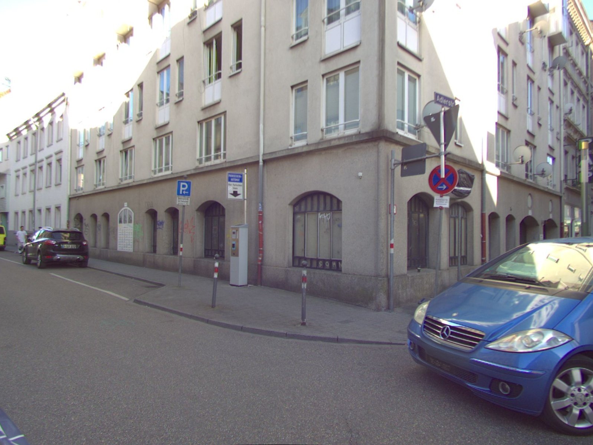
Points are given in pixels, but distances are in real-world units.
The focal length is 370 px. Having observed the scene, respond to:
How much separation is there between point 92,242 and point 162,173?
8.68 metres

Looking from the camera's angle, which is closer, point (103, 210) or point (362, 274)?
point (362, 274)

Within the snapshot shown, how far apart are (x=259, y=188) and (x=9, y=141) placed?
34.7 m

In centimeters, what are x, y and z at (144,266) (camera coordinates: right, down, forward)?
(-625, 176, 1495)

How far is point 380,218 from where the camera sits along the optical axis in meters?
7.74

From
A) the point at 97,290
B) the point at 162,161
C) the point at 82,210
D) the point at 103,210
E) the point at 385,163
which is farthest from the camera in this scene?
the point at 82,210

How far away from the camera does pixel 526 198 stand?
588 inches

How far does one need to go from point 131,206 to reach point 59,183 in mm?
11996

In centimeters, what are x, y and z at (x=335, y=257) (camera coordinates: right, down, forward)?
(92, 81, 883)

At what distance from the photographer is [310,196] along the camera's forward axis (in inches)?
366

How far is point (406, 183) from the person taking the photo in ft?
27.1

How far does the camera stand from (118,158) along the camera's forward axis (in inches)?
680

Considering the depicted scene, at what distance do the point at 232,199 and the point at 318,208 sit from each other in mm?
2509

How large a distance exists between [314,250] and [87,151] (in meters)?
17.1

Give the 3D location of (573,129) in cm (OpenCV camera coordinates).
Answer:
(1498, -491, 2074)

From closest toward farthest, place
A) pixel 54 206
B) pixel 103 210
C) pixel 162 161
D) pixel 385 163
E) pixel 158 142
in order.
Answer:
pixel 385 163
pixel 158 142
pixel 162 161
pixel 103 210
pixel 54 206

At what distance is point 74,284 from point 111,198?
804 centimetres

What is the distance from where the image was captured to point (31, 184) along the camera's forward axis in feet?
93.6

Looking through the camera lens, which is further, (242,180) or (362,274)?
(242,180)

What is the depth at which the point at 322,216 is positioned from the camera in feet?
29.8

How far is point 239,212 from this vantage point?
1078 cm

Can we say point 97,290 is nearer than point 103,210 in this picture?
Yes

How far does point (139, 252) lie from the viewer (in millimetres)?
15432
